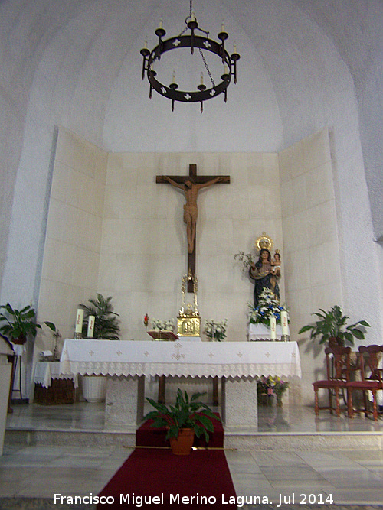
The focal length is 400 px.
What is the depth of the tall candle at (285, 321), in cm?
510.5
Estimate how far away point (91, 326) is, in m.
4.977
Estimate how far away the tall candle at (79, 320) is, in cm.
492.2
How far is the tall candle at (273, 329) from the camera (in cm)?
521.5
